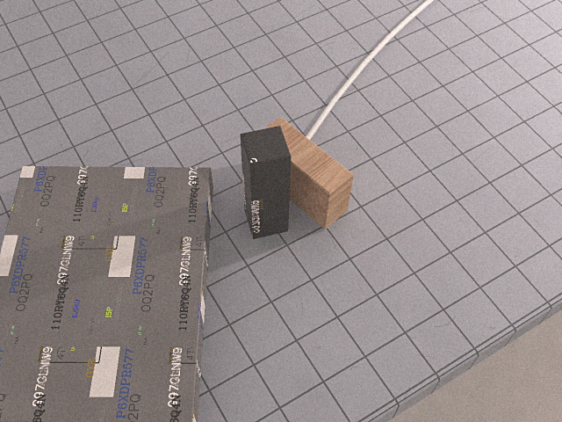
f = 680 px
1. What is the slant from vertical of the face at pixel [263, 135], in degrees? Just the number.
90
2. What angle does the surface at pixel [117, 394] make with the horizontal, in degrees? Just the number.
0
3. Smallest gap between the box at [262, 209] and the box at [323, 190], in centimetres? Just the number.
0.8
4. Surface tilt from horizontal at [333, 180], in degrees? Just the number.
0
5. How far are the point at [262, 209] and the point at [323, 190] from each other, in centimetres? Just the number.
4.2
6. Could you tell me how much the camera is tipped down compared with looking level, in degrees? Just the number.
57
